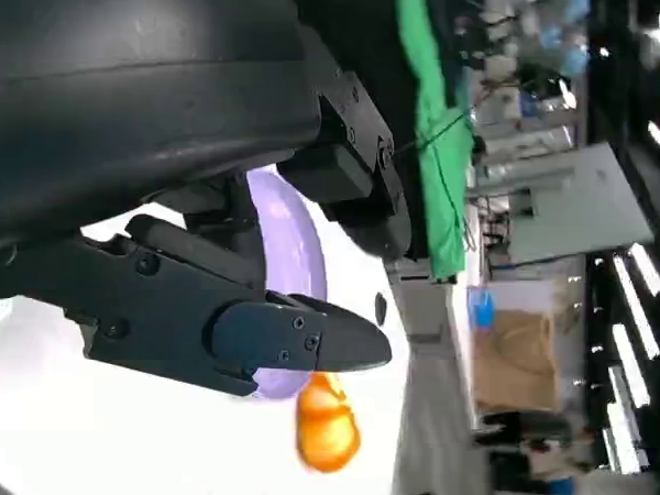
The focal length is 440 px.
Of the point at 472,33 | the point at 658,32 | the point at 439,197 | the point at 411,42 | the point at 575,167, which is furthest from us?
the point at 658,32

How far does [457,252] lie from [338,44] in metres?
0.515

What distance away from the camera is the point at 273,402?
0.390 metres

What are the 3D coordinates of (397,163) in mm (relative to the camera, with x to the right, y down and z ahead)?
(135, -169, 874)

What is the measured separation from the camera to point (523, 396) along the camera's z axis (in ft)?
4.394

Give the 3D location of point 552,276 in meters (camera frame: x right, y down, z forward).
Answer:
(3.070, 0.403, 5.952)

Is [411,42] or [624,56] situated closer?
[411,42]

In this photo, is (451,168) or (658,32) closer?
(451,168)

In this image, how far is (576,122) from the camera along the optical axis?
556.8 centimetres

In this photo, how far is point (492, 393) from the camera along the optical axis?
137.6 centimetres

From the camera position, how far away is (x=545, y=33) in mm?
1096

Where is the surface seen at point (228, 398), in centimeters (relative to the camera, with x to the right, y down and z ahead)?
(-7.8, 11.7, 33.1)

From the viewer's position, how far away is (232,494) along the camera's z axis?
1.060 feet

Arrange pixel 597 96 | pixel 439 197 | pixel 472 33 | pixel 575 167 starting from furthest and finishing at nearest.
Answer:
pixel 597 96 → pixel 575 167 → pixel 472 33 → pixel 439 197

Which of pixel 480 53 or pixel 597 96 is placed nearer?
pixel 480 53

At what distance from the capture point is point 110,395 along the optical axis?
9.33 inches

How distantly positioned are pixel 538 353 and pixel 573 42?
913 millimetres

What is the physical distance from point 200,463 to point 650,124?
5625 mm

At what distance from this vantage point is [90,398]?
0.740 ft

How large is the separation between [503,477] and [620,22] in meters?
5.128

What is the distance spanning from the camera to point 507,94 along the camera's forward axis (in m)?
5.922

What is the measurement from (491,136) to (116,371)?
6.368 metres

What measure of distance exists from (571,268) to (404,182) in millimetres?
5882
